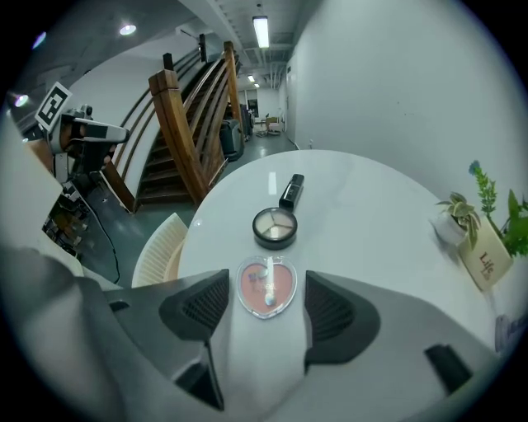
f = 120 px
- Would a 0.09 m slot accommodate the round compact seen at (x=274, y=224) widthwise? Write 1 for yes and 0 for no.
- 1
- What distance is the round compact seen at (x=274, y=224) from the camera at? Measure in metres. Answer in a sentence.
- The round compact seen at (x=274, y=224) appears at a camera distance of 0.135 m.
